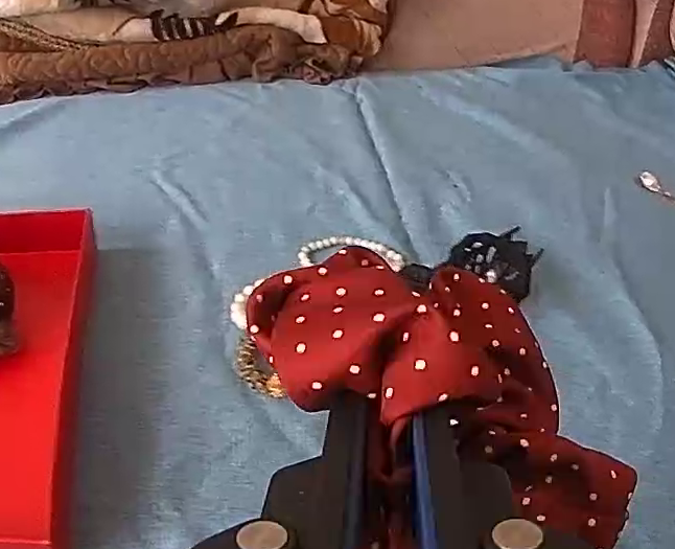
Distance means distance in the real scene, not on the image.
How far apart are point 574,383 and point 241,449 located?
19.9 centimetres

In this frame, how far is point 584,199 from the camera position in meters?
0.508

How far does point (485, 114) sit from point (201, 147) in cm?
27.8

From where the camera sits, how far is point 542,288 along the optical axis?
0.429 m

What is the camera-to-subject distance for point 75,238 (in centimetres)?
41.6

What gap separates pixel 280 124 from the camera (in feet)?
1.857

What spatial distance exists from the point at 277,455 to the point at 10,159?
14.20 inches

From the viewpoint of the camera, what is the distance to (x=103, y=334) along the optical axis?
37.6cm

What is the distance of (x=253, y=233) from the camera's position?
0.454 m

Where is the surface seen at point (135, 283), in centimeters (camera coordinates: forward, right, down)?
(40.9, -13.3, 0.7)

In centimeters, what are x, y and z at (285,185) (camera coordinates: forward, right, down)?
(49.7, -4.1, -6.9)

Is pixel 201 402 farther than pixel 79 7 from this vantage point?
No

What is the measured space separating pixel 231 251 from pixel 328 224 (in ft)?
0.248

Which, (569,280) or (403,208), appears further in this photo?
(403,208)

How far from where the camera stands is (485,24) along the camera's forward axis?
0.681 metres

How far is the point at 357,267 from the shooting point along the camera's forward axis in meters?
0.138

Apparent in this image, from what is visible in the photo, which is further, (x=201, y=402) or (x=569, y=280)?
(x=569, y=280)
